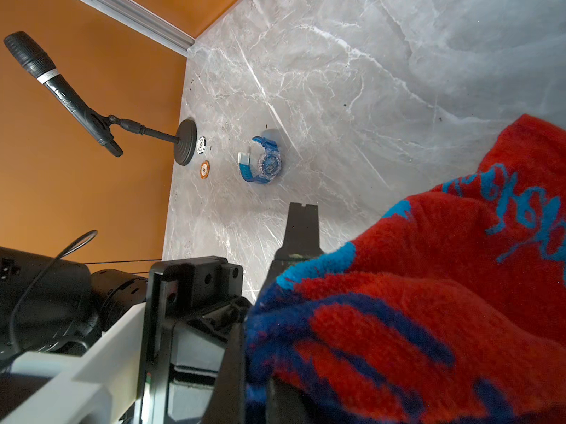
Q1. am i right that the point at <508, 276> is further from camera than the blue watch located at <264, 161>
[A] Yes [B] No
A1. B

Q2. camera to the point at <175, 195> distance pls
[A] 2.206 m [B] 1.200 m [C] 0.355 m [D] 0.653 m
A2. D

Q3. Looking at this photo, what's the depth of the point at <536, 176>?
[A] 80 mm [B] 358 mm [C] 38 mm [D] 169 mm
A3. D

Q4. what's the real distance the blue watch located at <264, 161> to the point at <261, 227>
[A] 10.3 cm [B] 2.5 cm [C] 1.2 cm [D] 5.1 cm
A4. A

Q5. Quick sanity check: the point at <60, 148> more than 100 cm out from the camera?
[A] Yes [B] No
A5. B

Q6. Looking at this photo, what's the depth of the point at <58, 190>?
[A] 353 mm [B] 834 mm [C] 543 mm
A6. C

